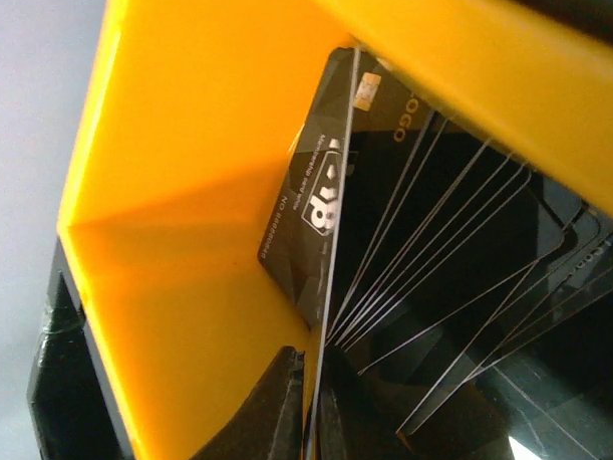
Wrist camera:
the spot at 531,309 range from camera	9.1 cm
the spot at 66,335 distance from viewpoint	17.0 cm
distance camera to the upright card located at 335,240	12.6 cm
